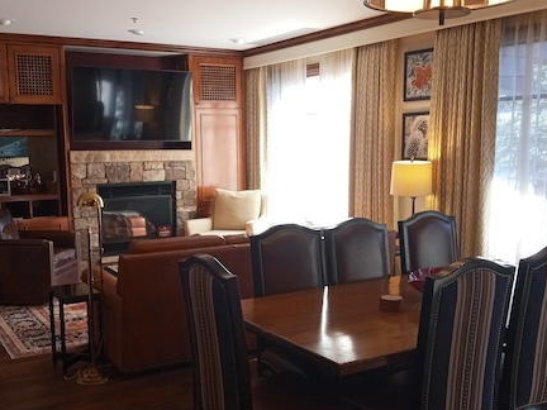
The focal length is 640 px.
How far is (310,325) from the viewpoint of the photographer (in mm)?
2717

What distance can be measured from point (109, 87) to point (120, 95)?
0.52ft

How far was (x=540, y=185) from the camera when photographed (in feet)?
15.5

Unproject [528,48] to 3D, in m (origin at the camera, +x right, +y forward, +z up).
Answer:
(1.86, 4.75, 1.14)

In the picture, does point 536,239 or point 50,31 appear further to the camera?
point 50,31

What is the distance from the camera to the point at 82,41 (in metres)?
6.83

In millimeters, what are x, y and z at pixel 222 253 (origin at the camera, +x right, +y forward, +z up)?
(-331, 4084, -315)

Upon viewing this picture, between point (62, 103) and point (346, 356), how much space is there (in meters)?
5.43

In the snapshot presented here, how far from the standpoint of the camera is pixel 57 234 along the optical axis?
6.38 m

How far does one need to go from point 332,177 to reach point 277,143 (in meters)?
1.09

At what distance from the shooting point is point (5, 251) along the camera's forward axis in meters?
5.71

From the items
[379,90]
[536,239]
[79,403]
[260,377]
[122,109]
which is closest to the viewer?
[260,377]

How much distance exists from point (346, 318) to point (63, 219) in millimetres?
4822

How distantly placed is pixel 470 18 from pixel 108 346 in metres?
3.63

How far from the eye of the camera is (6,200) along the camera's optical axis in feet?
21.7

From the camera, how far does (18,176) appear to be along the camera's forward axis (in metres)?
7.00

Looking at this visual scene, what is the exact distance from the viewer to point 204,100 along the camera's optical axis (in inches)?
305

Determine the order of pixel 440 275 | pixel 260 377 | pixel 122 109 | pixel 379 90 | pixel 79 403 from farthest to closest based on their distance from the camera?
pixel 122 109 → pixel 379 90 → pixel 79 403 → pixel 260 377 → pixel 440 275

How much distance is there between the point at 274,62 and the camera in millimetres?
7406

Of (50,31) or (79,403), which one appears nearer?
(79,403)

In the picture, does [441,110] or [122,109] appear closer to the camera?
[441,110]

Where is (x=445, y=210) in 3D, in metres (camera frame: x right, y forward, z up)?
(1.45, 5.42, -0.05)

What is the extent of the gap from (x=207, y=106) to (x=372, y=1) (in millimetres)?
5059
